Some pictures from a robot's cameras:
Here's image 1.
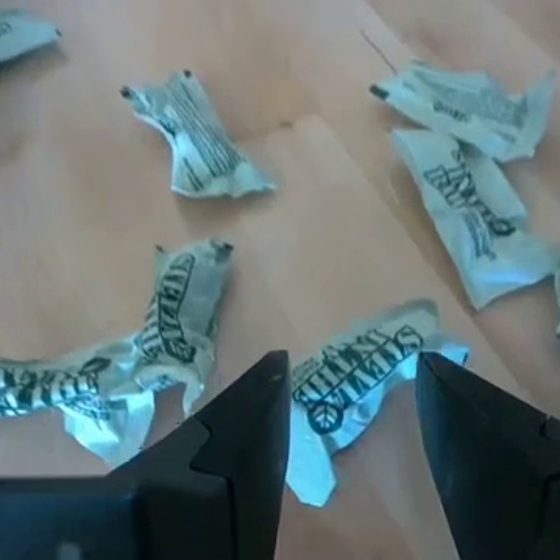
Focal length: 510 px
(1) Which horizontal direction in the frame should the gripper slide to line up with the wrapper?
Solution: Right.
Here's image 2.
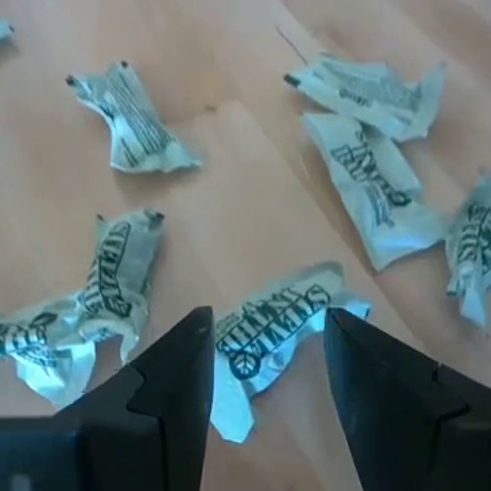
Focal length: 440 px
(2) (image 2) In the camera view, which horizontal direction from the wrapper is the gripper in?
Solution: Left.
